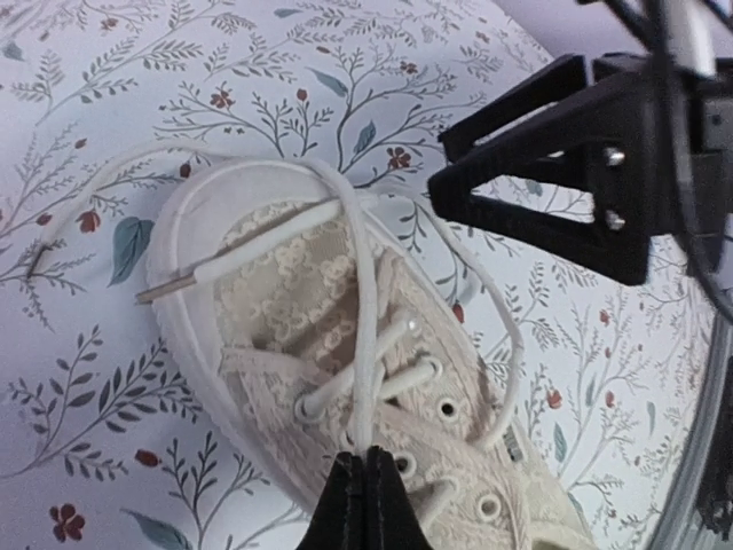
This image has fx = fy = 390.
Prompt: How much distance lies between the sneaker @ (275, 287) and the spot at (679, 212), point to point in metres? Leave out the unit.
Response: 0.127

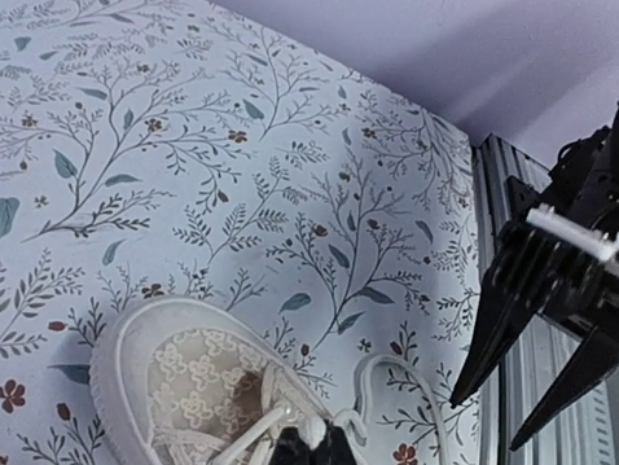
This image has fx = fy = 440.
Prompt: How much distance lies between the spot at (464, 31) and the sneaker @ (179, 389), point to point in metres? Leave out the unit.
Response: 0.580

